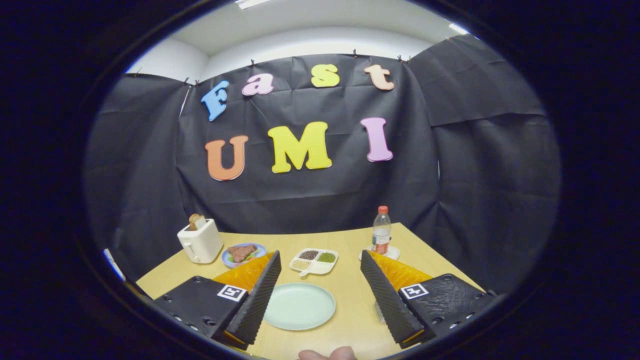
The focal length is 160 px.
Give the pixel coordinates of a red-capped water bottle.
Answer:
(382, 231)

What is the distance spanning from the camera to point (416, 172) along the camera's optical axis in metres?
0.945

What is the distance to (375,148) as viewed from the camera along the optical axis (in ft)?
3.118

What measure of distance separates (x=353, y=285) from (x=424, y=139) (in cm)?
105.8

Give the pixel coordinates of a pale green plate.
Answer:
(300, 305)

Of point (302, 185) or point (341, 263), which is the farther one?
point (302, 185)

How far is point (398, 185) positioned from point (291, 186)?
0.676 meters

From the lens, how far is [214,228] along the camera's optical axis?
1.928 ft

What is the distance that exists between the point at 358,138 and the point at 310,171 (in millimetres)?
370

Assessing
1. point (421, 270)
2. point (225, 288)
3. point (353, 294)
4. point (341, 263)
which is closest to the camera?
point (225, 288)

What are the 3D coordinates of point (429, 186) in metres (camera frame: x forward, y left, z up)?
(0.937, -0.717, -0.020)

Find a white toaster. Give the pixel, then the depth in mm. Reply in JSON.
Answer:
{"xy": [200, 243], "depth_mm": 438}

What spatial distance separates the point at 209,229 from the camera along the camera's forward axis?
0.531m

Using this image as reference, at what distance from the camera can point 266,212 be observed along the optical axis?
36.91 inches

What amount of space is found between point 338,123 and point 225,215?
100.1 centimetres

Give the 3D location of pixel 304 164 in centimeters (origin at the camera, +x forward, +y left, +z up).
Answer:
(93.9, 11.7, 12.8)

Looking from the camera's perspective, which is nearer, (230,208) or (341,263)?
(341,263)

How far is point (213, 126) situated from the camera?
2.781ft

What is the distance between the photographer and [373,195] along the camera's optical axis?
97.1 cm

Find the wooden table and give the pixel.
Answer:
(350,319)

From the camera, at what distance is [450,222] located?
2.660ft
